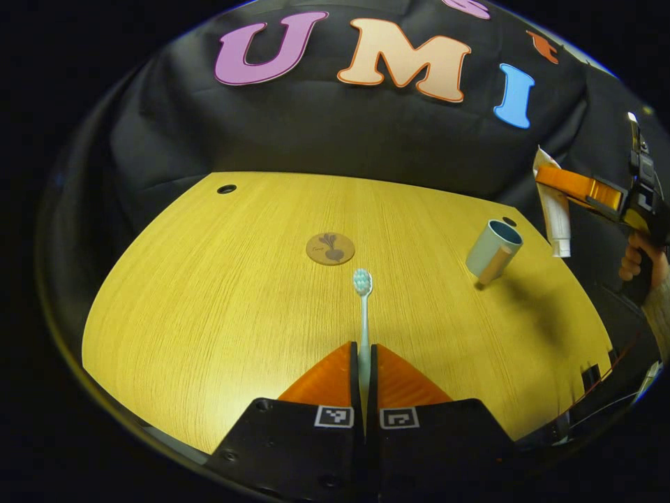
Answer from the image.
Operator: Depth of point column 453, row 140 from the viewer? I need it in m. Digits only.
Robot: 0.502
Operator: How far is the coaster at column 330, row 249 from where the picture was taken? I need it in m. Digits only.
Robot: 0.379
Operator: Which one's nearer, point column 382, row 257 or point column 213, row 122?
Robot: point column 382, row 257
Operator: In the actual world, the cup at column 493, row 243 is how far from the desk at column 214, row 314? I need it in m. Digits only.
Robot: 0.424
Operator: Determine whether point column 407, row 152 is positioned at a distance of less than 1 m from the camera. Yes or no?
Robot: yes
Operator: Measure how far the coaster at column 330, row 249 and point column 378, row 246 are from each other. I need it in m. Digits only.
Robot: 0.086
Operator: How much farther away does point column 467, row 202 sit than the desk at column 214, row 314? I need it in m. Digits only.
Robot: 0.333
